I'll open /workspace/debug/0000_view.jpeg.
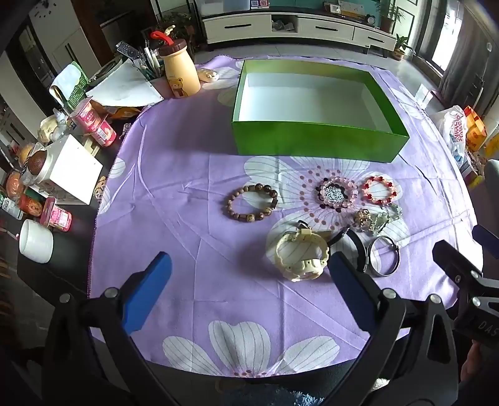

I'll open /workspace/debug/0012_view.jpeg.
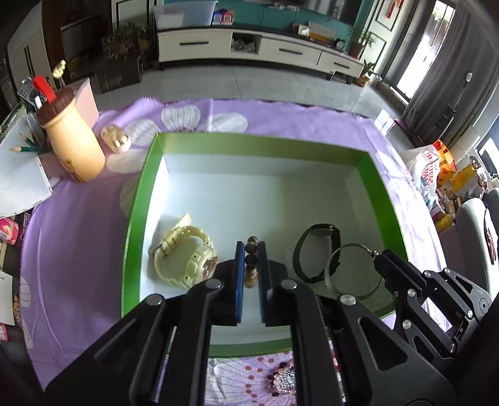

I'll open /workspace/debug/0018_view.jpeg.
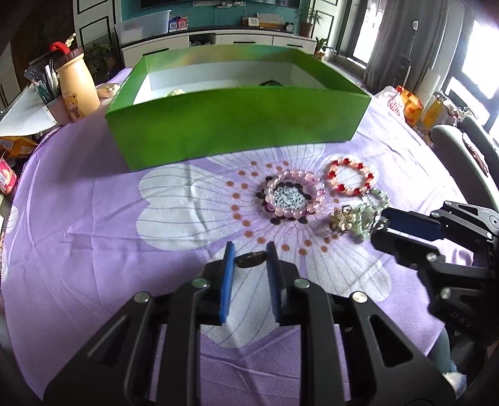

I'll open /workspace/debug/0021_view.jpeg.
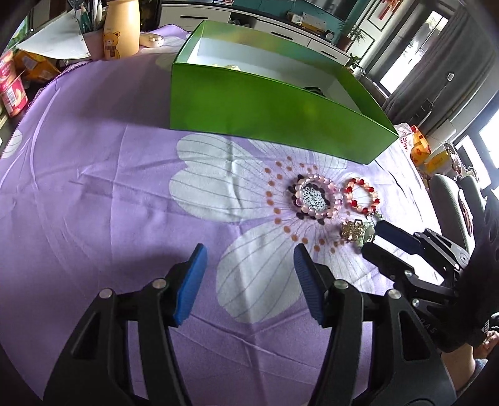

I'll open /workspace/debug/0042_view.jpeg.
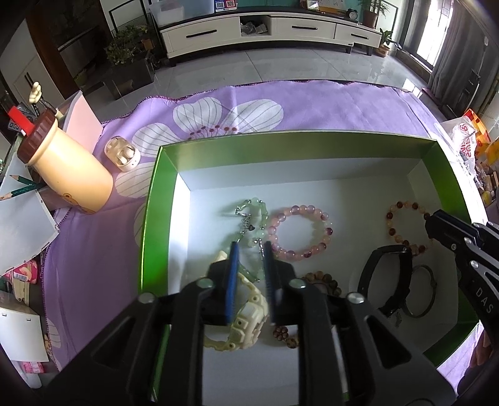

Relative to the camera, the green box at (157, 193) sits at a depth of 12.1 cm.
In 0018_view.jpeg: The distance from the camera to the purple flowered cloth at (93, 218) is 13.5 cm.
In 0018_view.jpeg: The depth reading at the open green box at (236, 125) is 16.5 cm.
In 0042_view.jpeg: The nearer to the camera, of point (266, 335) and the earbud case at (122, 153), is point (266, 335).
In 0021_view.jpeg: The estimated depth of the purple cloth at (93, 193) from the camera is 11.7 cm.
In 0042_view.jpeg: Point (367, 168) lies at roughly 17.0 cm from the camera.
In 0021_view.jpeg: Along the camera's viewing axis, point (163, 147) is 15.7 cm out.
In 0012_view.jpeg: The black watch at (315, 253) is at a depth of 21.6 cm.
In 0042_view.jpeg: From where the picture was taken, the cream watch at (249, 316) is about 10.6 cm away.
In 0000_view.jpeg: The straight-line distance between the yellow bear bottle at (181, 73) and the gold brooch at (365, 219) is 44.1 cm.
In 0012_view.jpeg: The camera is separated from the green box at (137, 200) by 14.5 cm.
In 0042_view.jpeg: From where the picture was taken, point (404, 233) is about 15.6 cm away.
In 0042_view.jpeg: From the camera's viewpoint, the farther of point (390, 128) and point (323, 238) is point (390, 128).
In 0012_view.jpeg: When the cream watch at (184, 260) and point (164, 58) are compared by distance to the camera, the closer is the cream watch at (184, 260).
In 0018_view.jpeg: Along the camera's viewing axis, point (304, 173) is 18.3 cm out.
